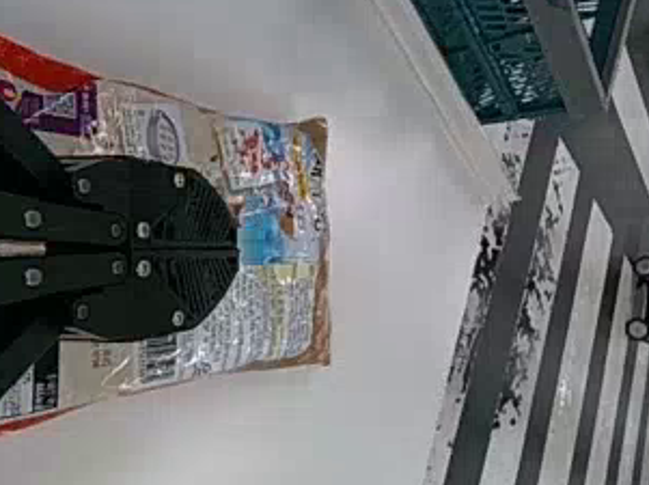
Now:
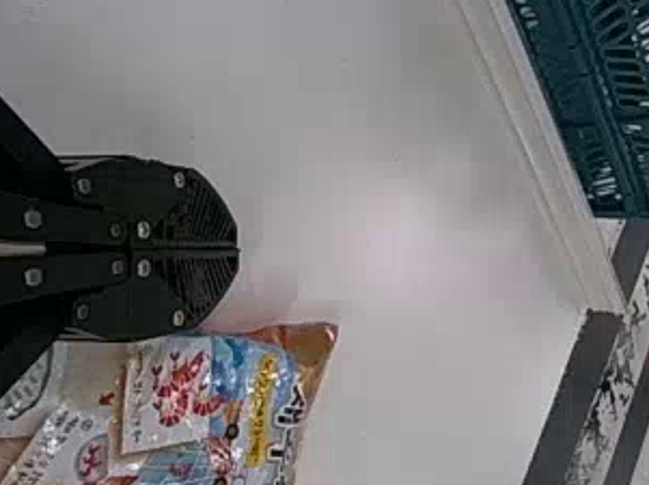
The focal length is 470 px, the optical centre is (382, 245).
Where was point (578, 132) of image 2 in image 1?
[459, 56]
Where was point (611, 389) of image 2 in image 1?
[536, 287]
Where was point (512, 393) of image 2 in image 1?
[438, 275]
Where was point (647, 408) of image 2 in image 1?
[568, 299]
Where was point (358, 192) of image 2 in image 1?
hidden
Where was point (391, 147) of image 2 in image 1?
[311, 87]
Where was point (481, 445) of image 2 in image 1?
[420, 317]
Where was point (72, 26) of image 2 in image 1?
[49, 18]
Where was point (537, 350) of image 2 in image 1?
[454, 239]
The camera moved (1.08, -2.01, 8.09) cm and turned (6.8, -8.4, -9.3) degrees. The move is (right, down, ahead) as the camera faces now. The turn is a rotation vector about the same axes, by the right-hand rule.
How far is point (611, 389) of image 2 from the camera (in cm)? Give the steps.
Match in image 1: (536, 287)
Lens distortion: small
With the camera's turn undone = (536, 287) rotated by (-6.8, 8.4, 9.3) degrees = (606, 381)
Parallax in y = 381 - 389 = -8 px, too small to triangulate
Estimated depth ≈ 224.2 cm
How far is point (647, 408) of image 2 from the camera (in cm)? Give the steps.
Match in image 1: (568, 299)
Lens distortion: small
With the camera's turn undone = (568, 299) rotated by (-6.8, 8.4, 9.3) degrees = (642, 401)
Parallax in y = 401 - 408 = -7 px, too small to triangulate
Estimated depth ≈ 255.2 cm
